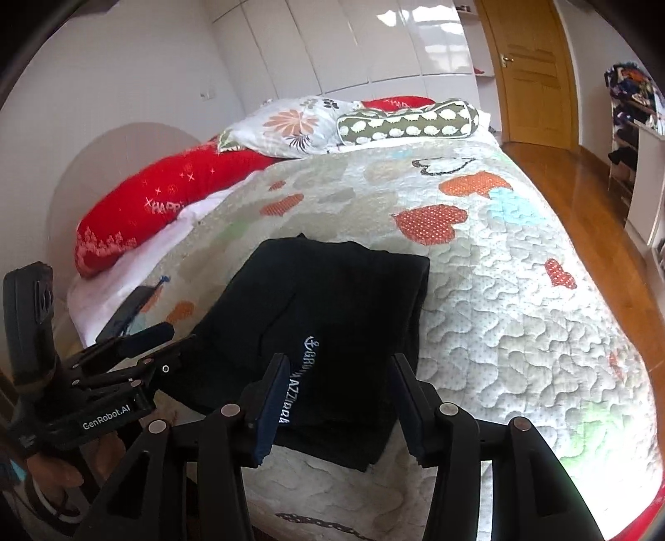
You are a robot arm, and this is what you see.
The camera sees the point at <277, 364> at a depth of 10.2 cm.
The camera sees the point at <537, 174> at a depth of 129.5 cm.
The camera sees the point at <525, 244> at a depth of 22.0 cm.
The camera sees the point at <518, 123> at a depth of 166.3 cm.
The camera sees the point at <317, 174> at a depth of 53.8 cm.
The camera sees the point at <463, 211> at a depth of 28.3 cm.
